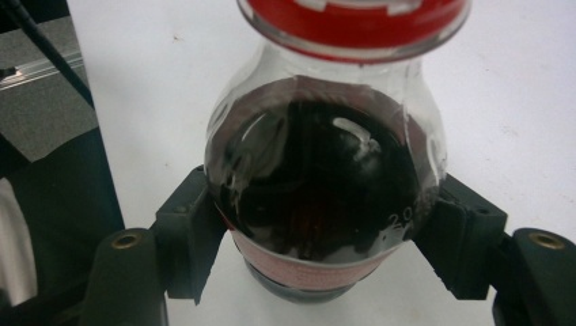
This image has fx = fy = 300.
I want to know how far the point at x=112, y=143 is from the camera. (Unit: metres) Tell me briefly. Close to 0.223 m.
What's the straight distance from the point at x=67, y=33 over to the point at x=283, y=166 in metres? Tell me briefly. I get 1.649 m.
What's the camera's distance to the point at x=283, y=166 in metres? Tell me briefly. 0.065 m or so.
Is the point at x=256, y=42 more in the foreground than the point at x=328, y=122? nope
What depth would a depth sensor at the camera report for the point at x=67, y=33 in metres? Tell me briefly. The camera is 1.279 m from the point at x=67, y=33.
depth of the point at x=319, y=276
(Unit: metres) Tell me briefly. Estimated at 0.075 m.
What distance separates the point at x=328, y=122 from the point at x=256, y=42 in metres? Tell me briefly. Approximately 0.229 m.
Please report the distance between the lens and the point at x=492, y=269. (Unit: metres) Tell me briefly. Maybe 0.070 m.
